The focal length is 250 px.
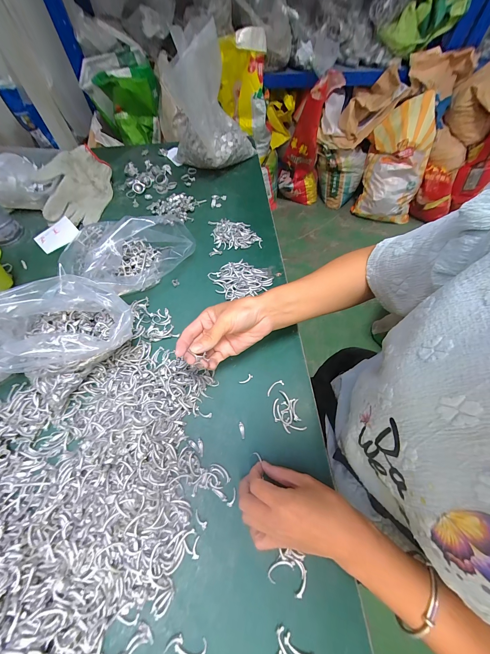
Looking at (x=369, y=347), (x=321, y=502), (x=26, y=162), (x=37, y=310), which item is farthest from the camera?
(x=369, y=347)

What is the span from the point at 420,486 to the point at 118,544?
0.997 feet

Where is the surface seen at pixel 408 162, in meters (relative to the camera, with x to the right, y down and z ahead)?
(0.917, -0.920, 1.384)

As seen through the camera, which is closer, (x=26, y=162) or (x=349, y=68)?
(x=26, y=162)

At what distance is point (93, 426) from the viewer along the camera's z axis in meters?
0.324

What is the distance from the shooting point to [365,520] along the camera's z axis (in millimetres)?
243

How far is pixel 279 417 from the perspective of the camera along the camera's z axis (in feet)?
1.109

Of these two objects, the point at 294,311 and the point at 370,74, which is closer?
the point at 294,311

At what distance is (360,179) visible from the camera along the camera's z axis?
1588 millimetres

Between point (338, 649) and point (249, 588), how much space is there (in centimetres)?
9.6

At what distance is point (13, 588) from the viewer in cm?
24.9

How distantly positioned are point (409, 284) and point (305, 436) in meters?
0.228

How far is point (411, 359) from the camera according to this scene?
0.692 ft

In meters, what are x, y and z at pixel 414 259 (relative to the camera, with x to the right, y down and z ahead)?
(0.189, -0.076, 0.275)

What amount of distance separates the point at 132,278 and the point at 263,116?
131.6 cm

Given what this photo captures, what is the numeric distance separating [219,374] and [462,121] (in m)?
1.864

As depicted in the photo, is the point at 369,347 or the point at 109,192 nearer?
the point at 109,192

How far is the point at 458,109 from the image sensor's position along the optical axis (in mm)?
1262

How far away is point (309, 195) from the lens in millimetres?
1638

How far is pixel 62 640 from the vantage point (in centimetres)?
23.8

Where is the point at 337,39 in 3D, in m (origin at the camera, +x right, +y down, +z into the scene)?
(0.471, -1.462, 1.257)

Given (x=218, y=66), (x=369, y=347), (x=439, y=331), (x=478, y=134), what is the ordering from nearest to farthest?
(x=439, y=331) < (x=218, y=66) < (x=369, y=347) < (x=478, y=134)

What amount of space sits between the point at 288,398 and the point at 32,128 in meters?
0.744
